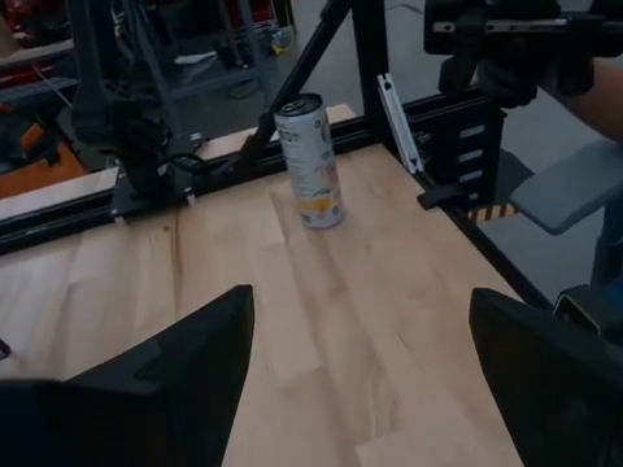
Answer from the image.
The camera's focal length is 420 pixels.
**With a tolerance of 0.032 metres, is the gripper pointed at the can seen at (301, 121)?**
No

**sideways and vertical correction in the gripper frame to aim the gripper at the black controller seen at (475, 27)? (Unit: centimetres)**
Right 10.4 centimetres; up 10.0 centimetres

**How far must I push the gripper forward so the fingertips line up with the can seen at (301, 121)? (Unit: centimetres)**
35.6 centimetres

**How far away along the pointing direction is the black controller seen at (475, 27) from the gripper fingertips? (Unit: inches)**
11.2 inches

